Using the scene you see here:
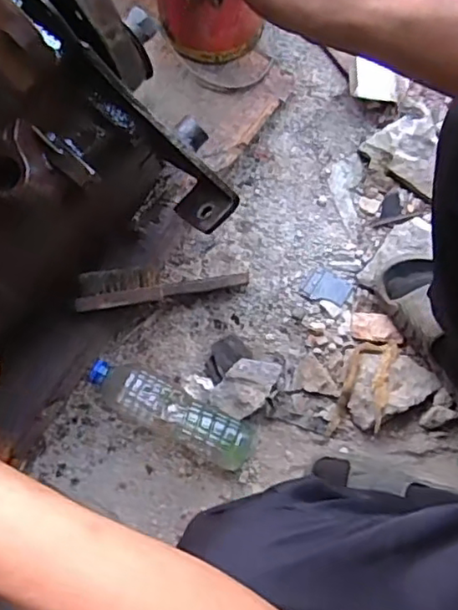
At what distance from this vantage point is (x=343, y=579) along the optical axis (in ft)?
1.332

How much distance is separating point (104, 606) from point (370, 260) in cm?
61.7

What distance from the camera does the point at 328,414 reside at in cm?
81.7

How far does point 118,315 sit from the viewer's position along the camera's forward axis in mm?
817

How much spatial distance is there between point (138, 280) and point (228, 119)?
25.6cm

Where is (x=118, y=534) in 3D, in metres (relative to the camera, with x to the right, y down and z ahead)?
(-0.062, 0.129, 0.356)

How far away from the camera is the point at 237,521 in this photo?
0.451m

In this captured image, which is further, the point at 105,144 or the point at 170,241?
the point at 170,241

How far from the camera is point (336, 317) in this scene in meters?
0.833

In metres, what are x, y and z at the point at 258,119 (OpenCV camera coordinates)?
(0.042, -0.258, 0.840)

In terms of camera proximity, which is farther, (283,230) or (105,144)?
(283,230)

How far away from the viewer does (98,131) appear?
0.610 metres

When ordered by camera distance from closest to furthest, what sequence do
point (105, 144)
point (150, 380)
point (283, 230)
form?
1. point (105, 144)
2. point (150, 380)
3. point (283, 230)

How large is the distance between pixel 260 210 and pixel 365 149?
0.563 ft

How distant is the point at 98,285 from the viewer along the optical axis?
30.76 inches

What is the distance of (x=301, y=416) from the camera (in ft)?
2.686

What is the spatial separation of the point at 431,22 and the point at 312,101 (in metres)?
0.534

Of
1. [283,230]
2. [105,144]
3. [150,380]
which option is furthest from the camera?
[283,230]

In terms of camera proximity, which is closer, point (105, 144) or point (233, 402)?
point (105, 144)

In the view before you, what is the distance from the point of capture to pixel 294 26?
13.48 inches

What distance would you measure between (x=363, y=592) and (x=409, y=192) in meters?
0.582

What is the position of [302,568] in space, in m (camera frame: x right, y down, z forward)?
(0.049, 0.173, 0.403)
